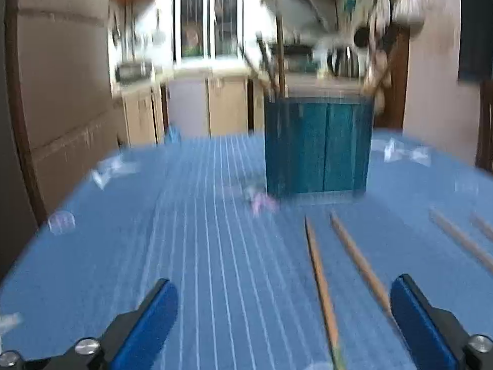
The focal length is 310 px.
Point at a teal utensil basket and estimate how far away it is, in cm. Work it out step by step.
Location: (317, 147)
Opposite edges: (264, 147), (370, 146)
Span in the image = sqrt((370 - 264)**2 + (147 - 146)**2) = 106 px
Actual span ~ 14.1 cm
Distance from the camera = focal length * actual span / span in the image = 310 * 14.1 / 106 = 41.2 cm
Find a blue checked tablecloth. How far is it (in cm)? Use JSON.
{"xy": [207, 272], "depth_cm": 27.9}
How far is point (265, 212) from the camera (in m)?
0.38
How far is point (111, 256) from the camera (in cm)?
29.2
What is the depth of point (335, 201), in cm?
41.1
